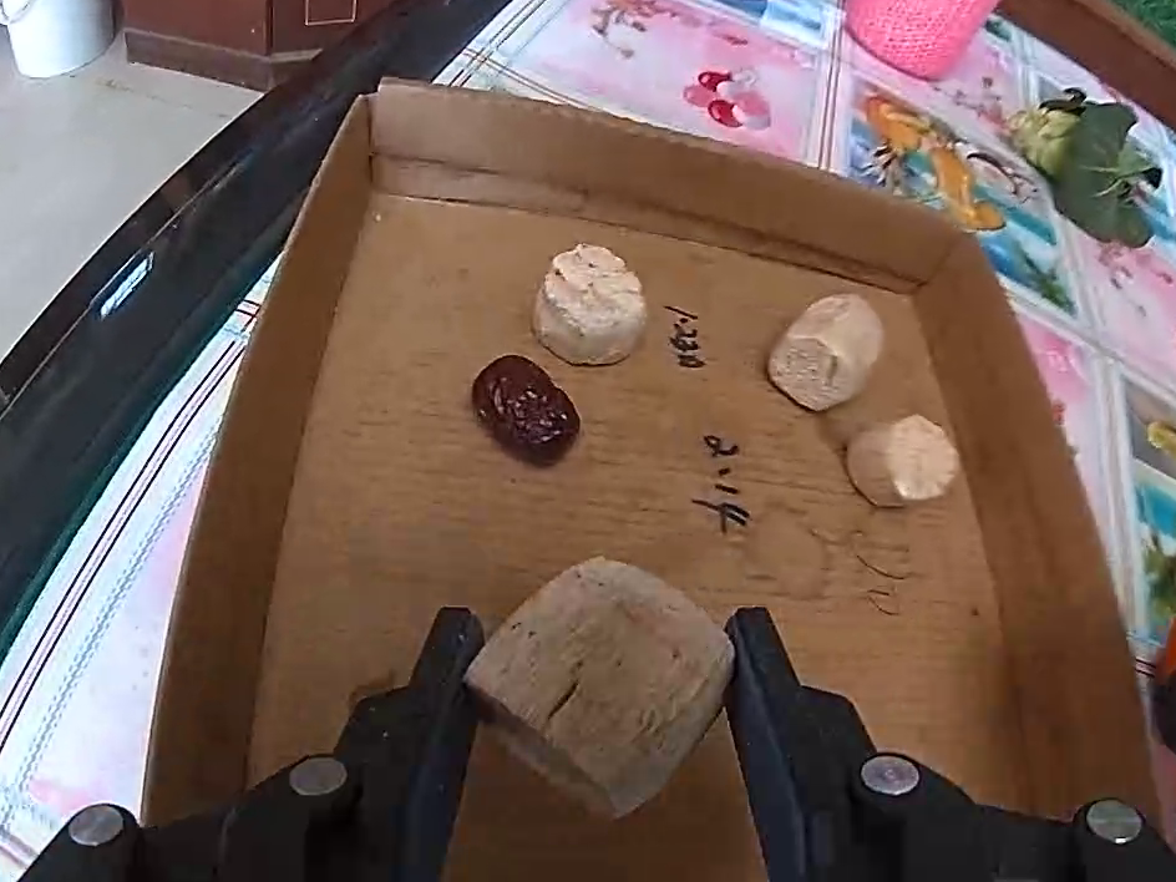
### Relative to the dark date located at (521, 406), how far left/right, up/down and forward/back is the beige chunk located at (604, 677), using the camera's directions? A rough figure will do.
0.02 m to the right; 0.04 m down; 0.08 m back

### Is the beige chunk too broad to fit between fingers with a 0.07 m opening? Reply YES or NO.
NO

### Does the dark date measure wider than 0.009 m? Reply YES or NO.
YES

